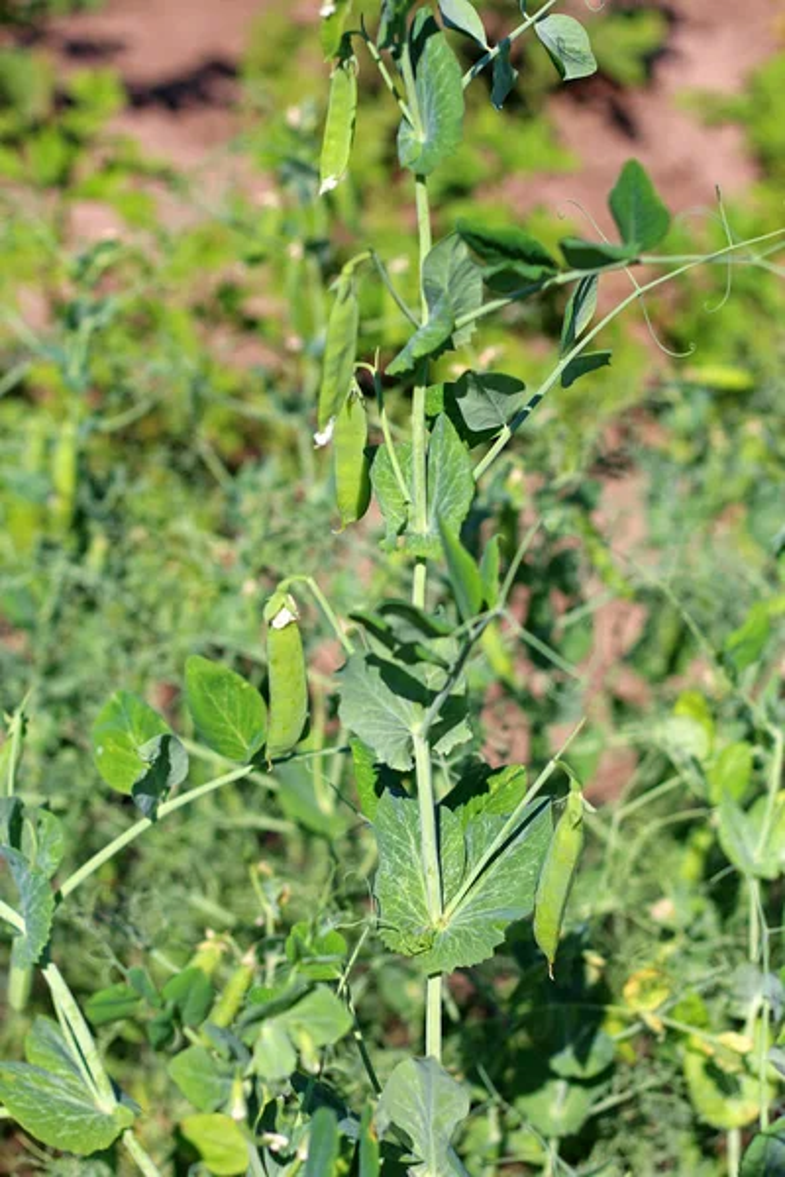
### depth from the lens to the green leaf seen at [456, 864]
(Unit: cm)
77.1

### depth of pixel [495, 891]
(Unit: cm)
76.1

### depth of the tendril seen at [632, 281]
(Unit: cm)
71.2

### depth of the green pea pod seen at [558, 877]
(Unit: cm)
71.5

